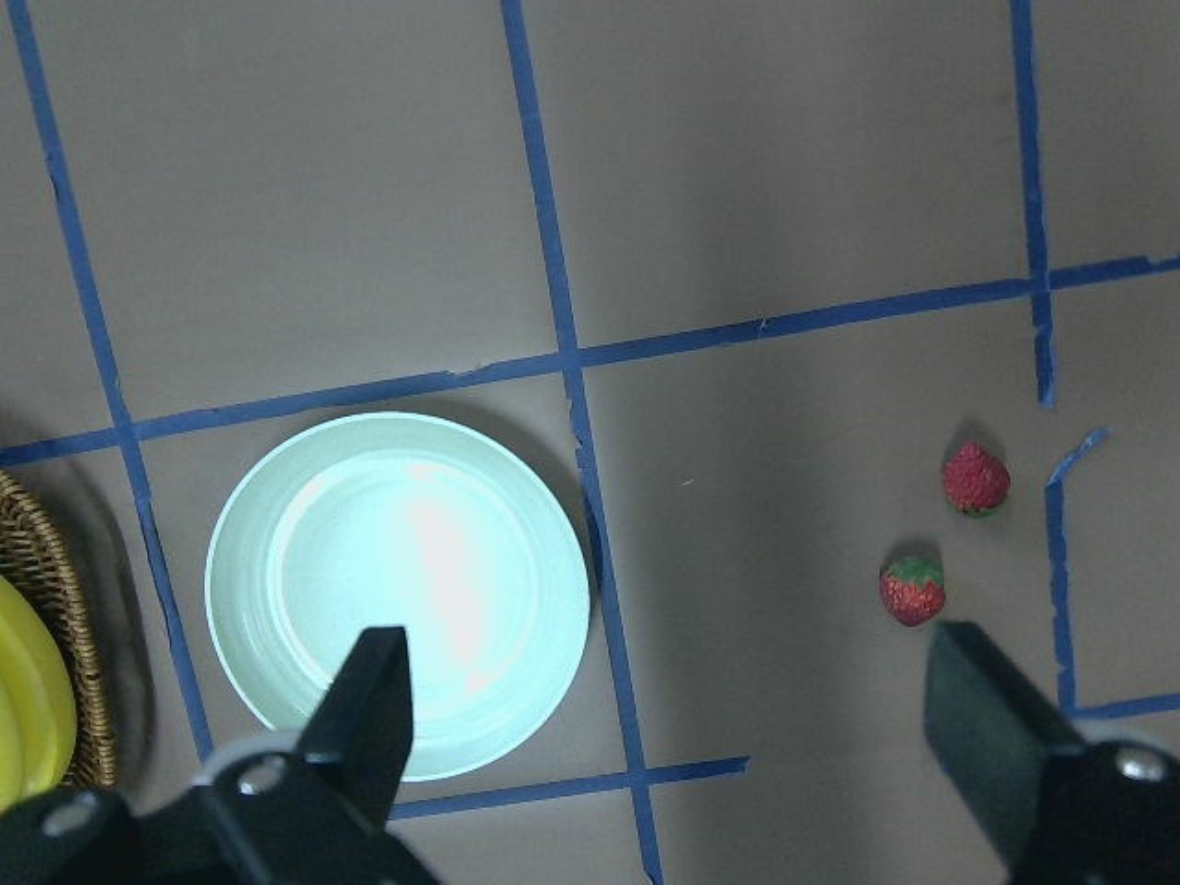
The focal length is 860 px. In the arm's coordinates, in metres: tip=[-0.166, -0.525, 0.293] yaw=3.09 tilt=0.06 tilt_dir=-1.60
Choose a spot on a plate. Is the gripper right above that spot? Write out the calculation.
Plate: at (382, 517)
Spot straight below the gripper: (640, 431)
Offset right in the picture ~ -0.136 m
Offset up in the picture ~ -0.043 m
Picture right, in the arm's axes = (cos(yaw), sin(yaw)) = (cos(3.09), sin(3.09)) = (-0.999, 0.052)
Picture up, in the arm's axes = (-sin(yaw), cos(yaw)) = (-0.052, -0.999)
Move = offset right * picture right + offset up * picture up = -0.136 * (-0.999, 0.052) + (-0.043) * (-0.052, -0.999) = (0.138, 0.036) m
Goal = tip + move = (-0.166, -0.525) + (0.138, 0.036) = (-0.028, -0.489) m
Length of the move = sqrt(0.138**2 + 0.036**2) = 0.143 m
Lined up (within 0.02 m)? 0.143 >= 0.02, so no
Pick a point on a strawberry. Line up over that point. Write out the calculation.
Strawberry: at (911, 581)
Spot straight below the gripper: (640, 431)
Offset right in the picture ~ 0.136 m
Offset up in the picture ~ -0.076 m
Picture right, in the arm's axes = (cos(yaw), sin(yaw)) = (cos(3.09), sin(3.09)) = (-0.999, 0.052)
Picture up, in the arm's axes = (-sin(yaw), cos(yaw)) = (-0.052, -0.999)
Move = offset right * picture right + offset up * picture up = 0.136 * (-0.999, 0.052) + (-0.076) * (-0.052, -0.999) = (-0.132, 0.083) m
Goal = tip + move = (-0.166, -0.525) + (-0.132, 0.083) = (-0.298, -0.442) m
Length of the move = sqrt((-0.132)**2 + 0.083**2) = 0.156 m
Lined up before the move (within 0.02 m)? 0.156 >= 0.02, so no
